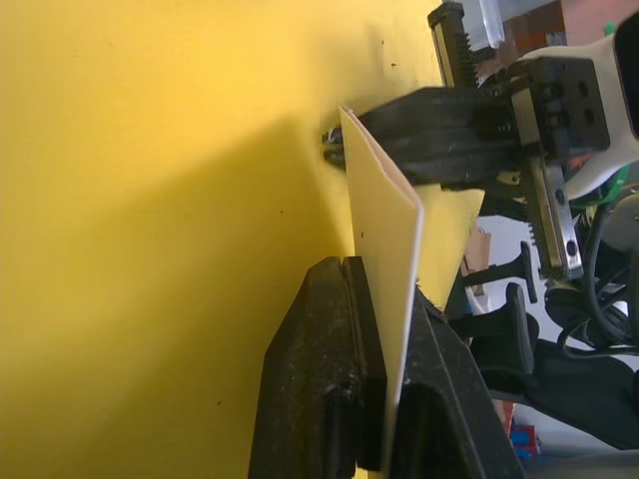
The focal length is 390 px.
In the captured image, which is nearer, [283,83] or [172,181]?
[172,181]

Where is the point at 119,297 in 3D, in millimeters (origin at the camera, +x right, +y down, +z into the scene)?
(-33, 10, 65)

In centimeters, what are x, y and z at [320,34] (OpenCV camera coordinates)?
(0.1, -7.4, 14.1)

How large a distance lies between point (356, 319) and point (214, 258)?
0.107 ft

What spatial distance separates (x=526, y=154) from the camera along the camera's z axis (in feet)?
0.471

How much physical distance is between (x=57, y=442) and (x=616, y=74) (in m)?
0.185

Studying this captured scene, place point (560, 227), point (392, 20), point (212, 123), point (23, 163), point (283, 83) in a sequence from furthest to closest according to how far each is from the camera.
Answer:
point (392, 20)
point (560, 227)
point (283, 83)
point (212, 123)
point (23, 163)

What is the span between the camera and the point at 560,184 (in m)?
0.143

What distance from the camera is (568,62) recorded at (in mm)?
136

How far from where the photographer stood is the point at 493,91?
0.145 metres

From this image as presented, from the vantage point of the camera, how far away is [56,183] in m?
0.060

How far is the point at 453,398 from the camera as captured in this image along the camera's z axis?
0.184 ft

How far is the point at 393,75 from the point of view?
0.208 metres

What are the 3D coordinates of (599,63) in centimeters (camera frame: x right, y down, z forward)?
(10.1, -6.3, 14.0)

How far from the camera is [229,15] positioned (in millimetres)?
99

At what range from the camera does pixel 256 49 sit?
105 millimetres

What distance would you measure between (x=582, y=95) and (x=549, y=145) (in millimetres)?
22

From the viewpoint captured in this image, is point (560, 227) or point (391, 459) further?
point (560, 227)

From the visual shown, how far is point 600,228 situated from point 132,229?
249mm

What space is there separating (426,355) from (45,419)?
57mm

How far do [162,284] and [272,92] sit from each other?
6.3 cm

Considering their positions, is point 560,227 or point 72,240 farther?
point 560,227

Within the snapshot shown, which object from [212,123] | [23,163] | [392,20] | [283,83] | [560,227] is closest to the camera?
[23,163]
